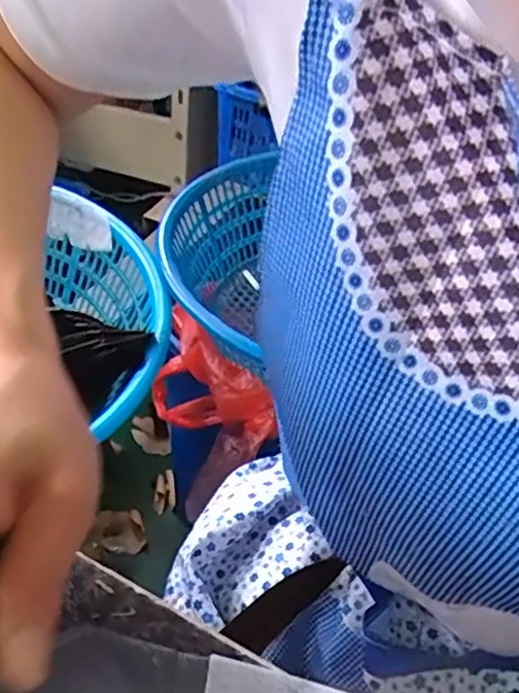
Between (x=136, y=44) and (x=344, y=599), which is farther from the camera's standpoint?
(x=344, y=599)

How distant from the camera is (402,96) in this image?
22.2 centimetres

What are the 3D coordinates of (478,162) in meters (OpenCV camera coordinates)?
(0.064, -0.052, 0.214)

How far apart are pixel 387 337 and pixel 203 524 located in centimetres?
21.1

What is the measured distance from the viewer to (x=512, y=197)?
209 millimetres

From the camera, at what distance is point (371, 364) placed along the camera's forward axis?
1.007 ft

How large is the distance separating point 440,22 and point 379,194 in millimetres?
48

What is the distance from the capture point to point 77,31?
0.928 ft

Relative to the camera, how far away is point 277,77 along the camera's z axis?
25.3 centimetres

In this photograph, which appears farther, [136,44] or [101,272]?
[101,272]

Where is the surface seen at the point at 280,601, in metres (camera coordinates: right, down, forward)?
(0.012, 0.146, 0.345)

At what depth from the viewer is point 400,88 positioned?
221 mm

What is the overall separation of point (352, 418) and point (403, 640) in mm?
132

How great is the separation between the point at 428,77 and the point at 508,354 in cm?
8.8

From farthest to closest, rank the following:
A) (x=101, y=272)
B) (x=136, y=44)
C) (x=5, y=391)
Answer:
(x=101, y=272)
(x=136, y=44)
(x=5, y=391)

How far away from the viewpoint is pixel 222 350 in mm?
783

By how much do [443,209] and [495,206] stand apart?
1.6cm

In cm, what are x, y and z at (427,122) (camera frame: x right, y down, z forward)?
(5.0, -6.5, 22.1)

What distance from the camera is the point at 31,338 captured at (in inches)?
9.20

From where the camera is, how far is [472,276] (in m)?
0.22

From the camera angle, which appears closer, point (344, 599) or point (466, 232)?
point (466, 232)

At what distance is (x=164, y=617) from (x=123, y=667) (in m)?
0.03

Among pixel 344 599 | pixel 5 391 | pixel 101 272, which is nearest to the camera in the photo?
pixel 5 391
